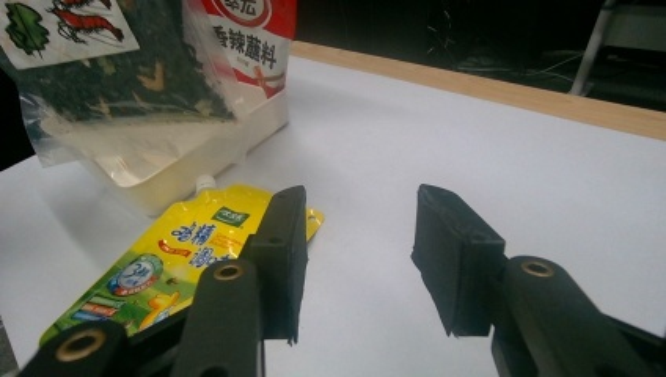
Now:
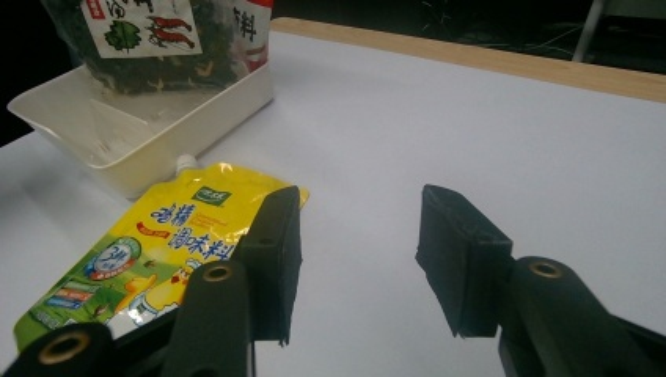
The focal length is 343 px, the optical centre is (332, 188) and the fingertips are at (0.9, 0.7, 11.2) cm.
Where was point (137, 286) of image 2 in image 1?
[160, 303]
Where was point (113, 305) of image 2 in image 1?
[139, 321]
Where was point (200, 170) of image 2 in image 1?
[219, 190]
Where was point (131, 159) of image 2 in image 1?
[154, 178]
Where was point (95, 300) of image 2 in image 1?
[120, 316]
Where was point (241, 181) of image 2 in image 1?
[258, 203]
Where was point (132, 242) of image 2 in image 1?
[154, 260]
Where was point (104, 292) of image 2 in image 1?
[129, 308]
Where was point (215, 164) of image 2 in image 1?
[234, 185]
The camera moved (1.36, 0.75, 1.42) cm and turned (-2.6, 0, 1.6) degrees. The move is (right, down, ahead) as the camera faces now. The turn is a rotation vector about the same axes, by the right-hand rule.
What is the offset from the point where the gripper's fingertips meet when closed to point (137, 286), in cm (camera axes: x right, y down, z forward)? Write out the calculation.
Match in image 1: (160, 303)
Lens distortion: small
Corrected for the turn = (160, 303) rotated by (2.6, 0, -1.6) degrees = (165, 291)
Shift in x = 165 - 137 = 28 px
Pixels from centre = 165 - 332 = -167 px
Depth = (focal length * move right - pixels from centre * move ahead) / shift = (343 * 1.36 - (-167) * 1.42) / 28 = (466.48 - (-237.14)) / 28 = 703.62 / 28 = 25.1 cm
Right of the camera ≈ -14.4 cm
Down from the camera ≈ 7.3 cm
Offset = (right, down, depth) - fingertips = (-14.4, 7.3, 25.1) - (0.9, 0.7, 11.2) = (-15.3, 6.6, 13.9) cm
Would closing now pinch that exact spot? no
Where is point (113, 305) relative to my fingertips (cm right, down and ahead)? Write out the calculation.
Match in image 1: (139, 321)
Lens distortion: small
Corrected for the turn = (139, 321) rotated by (2.6, 0, -1.6) degrees = (146, 309)
Shift in x = 146 - 113 = 33 px
Pixels from centre = 146 - 332 = -186 px
Depth = (focal length * move right - pixels from centre * move ahead) / shift = (343 * 1.36 - (-186) * 1.42) / 33 = (466.48 - (-264.12)) / 33 = 730.6 / 33 = 22.1 cm
Right of the camera ≈ -14.3 cm
Down from the camera ≈ 7.7 cm
Offset = (right, down, depth) - fingertips = (-14.3, 7.7, 22.1) - (0.9, 0.7, 11.2) = (-15.2, 7.0, 10.9) cm
Would closing now pinch that exact spot? no
